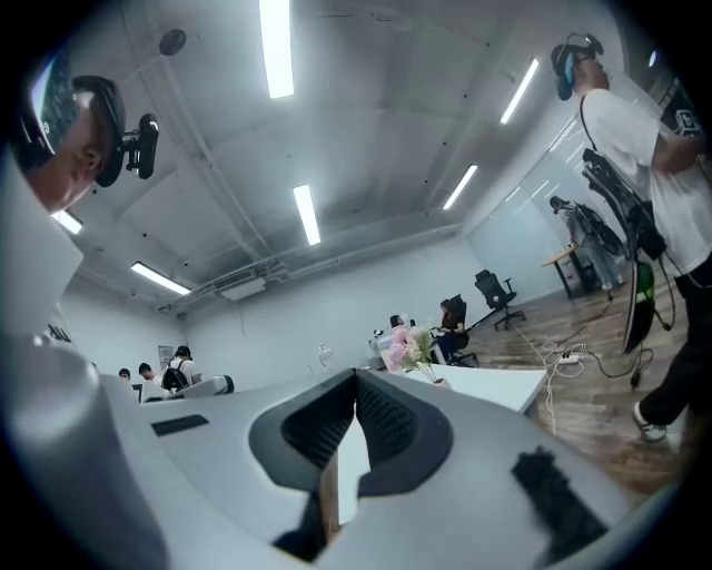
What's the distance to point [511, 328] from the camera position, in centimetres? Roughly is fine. 233
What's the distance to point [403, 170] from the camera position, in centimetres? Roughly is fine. 307
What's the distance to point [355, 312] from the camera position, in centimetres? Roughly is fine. 357
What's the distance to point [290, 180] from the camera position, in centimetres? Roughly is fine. 233
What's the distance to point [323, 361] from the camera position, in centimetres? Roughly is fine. 160
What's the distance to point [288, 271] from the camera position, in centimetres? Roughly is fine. 337
